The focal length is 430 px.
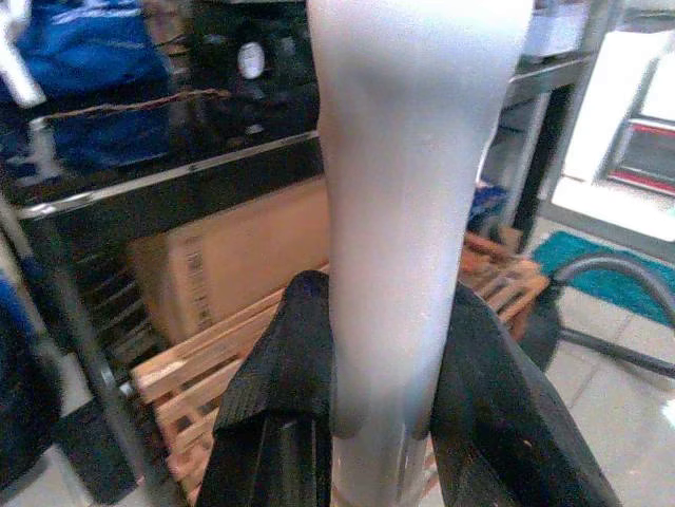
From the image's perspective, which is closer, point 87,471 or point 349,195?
point 349,195

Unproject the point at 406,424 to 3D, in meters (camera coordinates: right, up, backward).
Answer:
(0.011, -0.029, -0.074)

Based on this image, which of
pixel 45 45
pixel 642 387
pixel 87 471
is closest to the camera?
pixel 45 45

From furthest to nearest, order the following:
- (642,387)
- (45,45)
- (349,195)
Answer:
(642,387)
(45,45)
(349,195)

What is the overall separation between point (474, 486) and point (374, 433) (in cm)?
1.9

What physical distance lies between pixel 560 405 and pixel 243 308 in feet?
1.98

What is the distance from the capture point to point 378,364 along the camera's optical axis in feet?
0.22

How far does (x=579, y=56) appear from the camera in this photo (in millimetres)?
1137

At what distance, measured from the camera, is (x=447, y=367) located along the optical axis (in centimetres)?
6.9

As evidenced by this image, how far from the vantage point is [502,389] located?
6.1 centimetres

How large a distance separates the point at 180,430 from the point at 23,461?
572 mm

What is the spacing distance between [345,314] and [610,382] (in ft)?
3.96

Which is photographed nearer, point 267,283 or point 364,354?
point 364,354

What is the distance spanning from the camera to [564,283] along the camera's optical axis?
85.6 cm

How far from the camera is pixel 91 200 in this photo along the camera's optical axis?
410mm

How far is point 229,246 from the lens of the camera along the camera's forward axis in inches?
22.38

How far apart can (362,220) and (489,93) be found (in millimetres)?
24

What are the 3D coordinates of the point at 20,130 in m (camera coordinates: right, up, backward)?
(-0.407, 0.155, -0.544)

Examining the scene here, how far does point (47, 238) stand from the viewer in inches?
15.74

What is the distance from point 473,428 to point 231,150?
487 mm

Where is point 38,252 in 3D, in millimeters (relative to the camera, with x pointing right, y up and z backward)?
(-285, 0, -404)

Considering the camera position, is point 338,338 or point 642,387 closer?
point 338,338

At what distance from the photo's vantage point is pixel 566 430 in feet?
0.19
